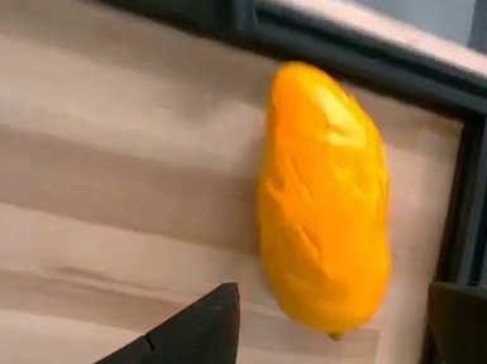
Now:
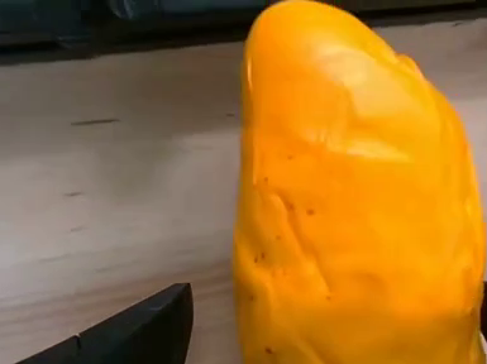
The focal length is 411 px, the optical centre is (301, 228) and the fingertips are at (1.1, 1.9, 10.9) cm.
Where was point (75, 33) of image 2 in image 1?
[206, 24]
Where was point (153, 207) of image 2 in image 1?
[199, 130]
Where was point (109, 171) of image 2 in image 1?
[182, 100]
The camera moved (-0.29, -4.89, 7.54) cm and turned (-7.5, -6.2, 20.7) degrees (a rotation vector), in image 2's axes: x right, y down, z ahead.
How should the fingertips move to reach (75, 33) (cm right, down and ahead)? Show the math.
Match in image 1: (206, 24)
Lens distortion: small
With the camera's turn undone = (206, 24) rotated by (7.5, 6.2, -20.7) degrees = (168, 3)
Shift in x = 168 - 75 = 93 px
Pixels from centre = 168 - 301 = -133 px
Depth = (focal length * move right - pixels from centre * move ahead) / shift = (411 * (-0.29) - (-133) * 7.54) / 93 = (-119.19 - (-1002.82)) / 93 = 883.63 / 93 = 9.5 cm
Right of the camera = (x - centre x) * depth / focal length = (75 - 301) * 9.5 / 411 = -5.2 cm
Down from the camera = (y - centre y) * depth / focal length = (33 - 228) * 9.5 / 411 = -4.5 cm
Offset = (right, down, depth) - fingertips = (-5.2, -4.5, 9.5) - (1.1, 1.9, 10.9) = (-6.3, -6.4, -1.4) cm
Between the fingers? no
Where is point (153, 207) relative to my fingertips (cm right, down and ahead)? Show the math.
Match in image 1: (199, 130)
Lens distortion: small
With the camera's turn undone = (199, 130) rotated by (7.5, 6.2, -20.7) degrees = (204, 111)
Shift in y = 111 - 207 = -96 px
Pixels from centre = 111 - 228 = -117 px
Depth = (focal length * move down - pixels from centre * move ahead) / shift = (411 * (-4.89) - (-117) * 7.54) / (-96) = (-2009.79 - (-882.18)) / (-96) = -1127.61 / (-96) = 11.7 cm
Right of the camera = (x - centre x) * depth / focal length = (153 - 301) * 11.7 / 411 = -4.2 cm
Down from the camera = (y - centre y) * depth / focal length = (207 - 228) * 11.7 / 411 = -0.6 cm
Offset = (right, down, depth) - fingertips = (-4.2, -0.6, 11.7) - (1.1, 1.9, 10.9) = (-5.3, -2.5, 0.8) cm
Between the fingers? no
